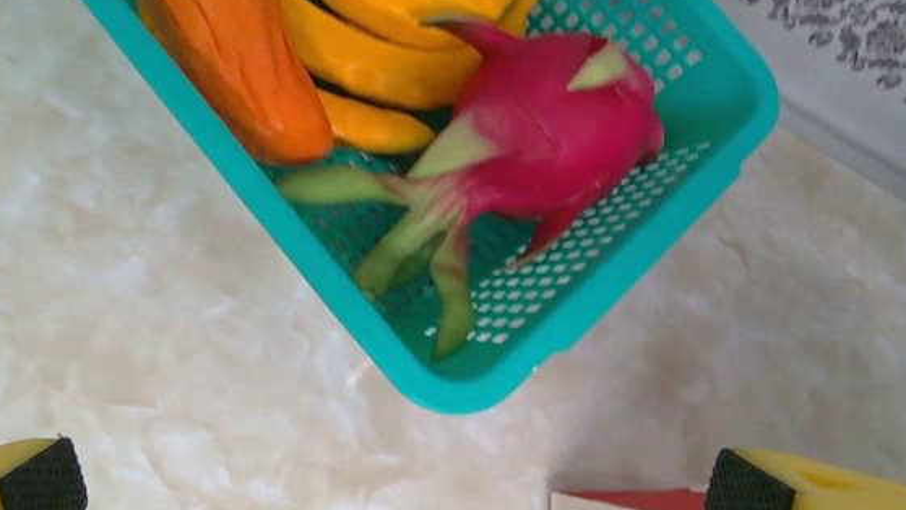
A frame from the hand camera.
Is the teal basket seen at <694, 124> beyond where the jaws end up after a 200 mm advance along their pointing direction?
Yes
Tell me the sideways offset of the orange fruit seen at <223, 10> relative to the end effector. Use a full sentence.
In the left-right direction, the orange fruit seen at <223, 10> is displaced from the claw by 78 mm left.
Robot self-check: advance 300 mm in gripper direction; still short of the dragon fruit seen at <547, 140>?
No
How far does the arm still need to advance before the fingertips are even with the orange fruit seen at <223, 10>? Use a full sentence.
For the fingertips to be even with the orange fruit seen at <223, 10>, the arm must advance 235 mm.
Compared with the jaws, is the teal basket seen at <694, 124> on the left or the right? Use a full sentence.
In this image, the teal basket seen at <694, 124> sits on the gripper's right.
teleop check: sideways distance from claw to the dragon fruit seen at <547, 140>? Use a full sentence.
Laterally, the dragon fruit seen at <547, 140> lies away from the gripper tips by 71 mm right.
